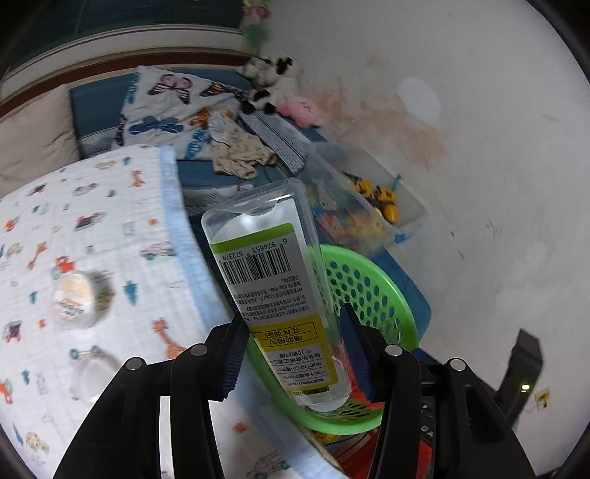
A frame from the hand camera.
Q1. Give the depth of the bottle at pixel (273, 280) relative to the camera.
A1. 0.091 meters.

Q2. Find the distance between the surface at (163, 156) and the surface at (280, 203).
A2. 0.415 meters.

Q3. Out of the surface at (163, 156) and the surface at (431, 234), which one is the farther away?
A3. The surface at (431, 234).

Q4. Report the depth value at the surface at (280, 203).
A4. 0.086 meters.

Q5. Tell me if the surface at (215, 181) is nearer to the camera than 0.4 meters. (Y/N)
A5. N.

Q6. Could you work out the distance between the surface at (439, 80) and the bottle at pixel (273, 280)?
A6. 0.925 meters.

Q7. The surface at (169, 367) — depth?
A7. 0.067 meters.

